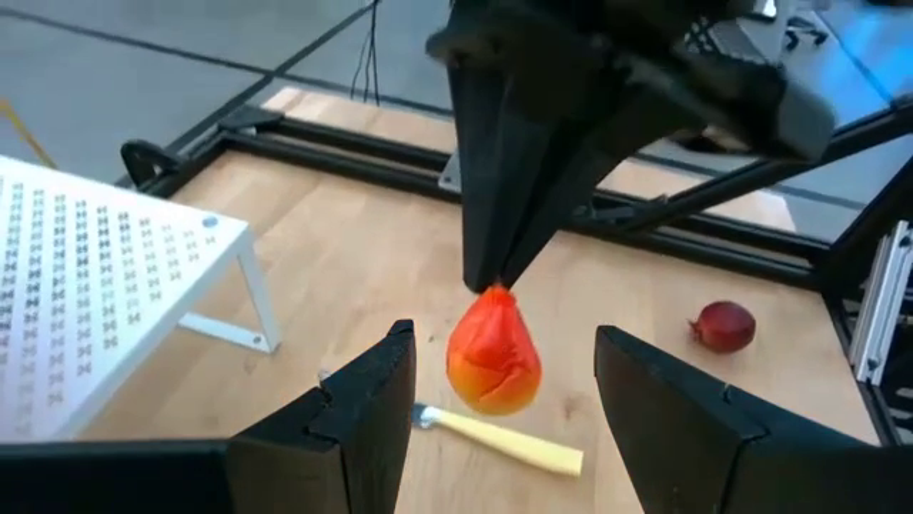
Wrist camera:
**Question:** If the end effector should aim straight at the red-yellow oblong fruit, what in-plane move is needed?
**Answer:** left: 1 mm; down: 12 mm

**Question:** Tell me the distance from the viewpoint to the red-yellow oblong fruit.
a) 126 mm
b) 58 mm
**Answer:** a) 126 mm

